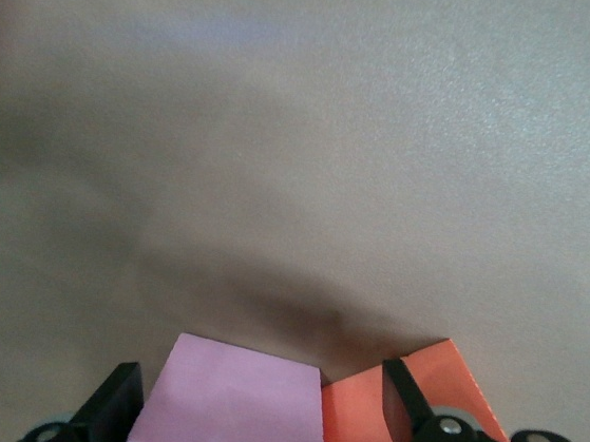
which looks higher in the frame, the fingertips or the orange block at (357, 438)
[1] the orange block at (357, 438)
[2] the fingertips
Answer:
[2] the fingertips
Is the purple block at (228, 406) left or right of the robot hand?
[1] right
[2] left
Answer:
[2] left
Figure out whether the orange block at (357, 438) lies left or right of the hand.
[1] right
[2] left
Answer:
[1] right
